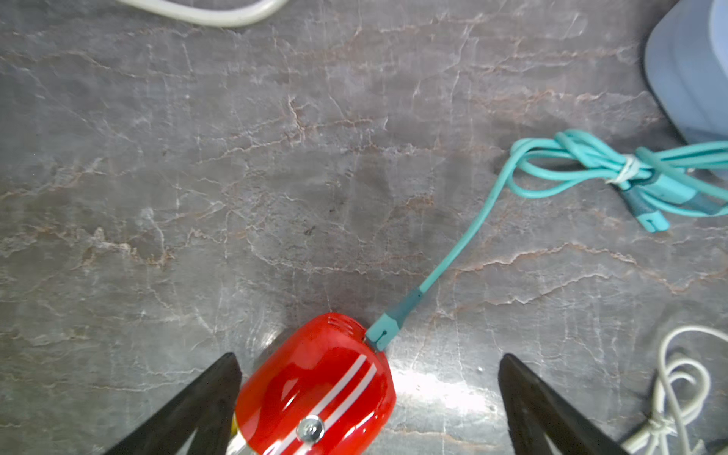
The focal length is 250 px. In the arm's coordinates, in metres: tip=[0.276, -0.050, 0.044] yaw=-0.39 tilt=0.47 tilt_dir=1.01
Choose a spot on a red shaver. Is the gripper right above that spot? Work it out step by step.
Red shaver: pixel (315, 393)
Spot straight below the gripper: (369, 360)
Gap right in the image ≈ -0.020 m
Gap up in the image ≈ -0.008 m
Image right, in the arm's axes = (cos(yaw), sin(yaw)) = (cos(-0.39), sin(-0.39)) = (0.925, -0.380)
Image up, in the arm's axes = (-sin(yaw), cos(yaw)) = (0.380, 0.925)
Move = gap right * image right + gap up * image up = -0.020 * (0.925, -0.380) + (-0.008) * (0.380, 0.925) = (-0.022, 0.000) m
New position = tip + move = (0.276, -0.050) + (-0.022, 0.000) = (0.254, -0.050) m
Distance to move = sqrt((-0.022)^2 + 0.000^2) = 0.022 m
Lined up (within 0.02 m)? 0.022 >= 0.02, so no
